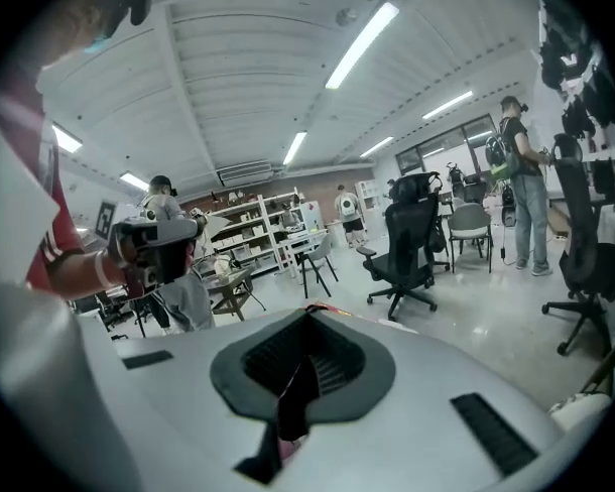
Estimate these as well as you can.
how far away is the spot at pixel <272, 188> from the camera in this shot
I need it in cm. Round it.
427cm
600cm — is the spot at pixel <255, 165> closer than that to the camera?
Yes
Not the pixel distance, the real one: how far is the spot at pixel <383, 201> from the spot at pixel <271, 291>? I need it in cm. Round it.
476cm
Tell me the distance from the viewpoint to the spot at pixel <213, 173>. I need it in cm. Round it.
293cm
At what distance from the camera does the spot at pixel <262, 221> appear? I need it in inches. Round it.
153in
